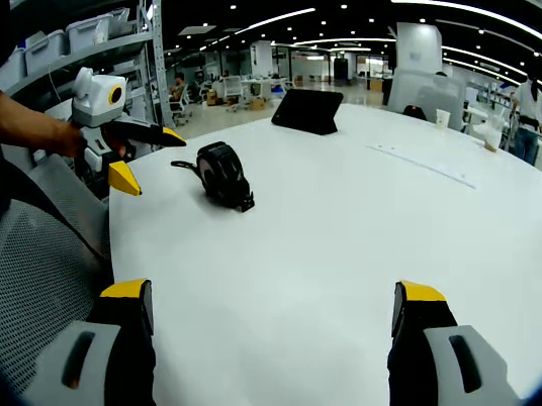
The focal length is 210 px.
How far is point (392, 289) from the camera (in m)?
0.170
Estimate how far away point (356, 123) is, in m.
0.704
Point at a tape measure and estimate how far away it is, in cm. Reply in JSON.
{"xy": [226, 175], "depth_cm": 29.3}
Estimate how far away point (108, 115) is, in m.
0.222
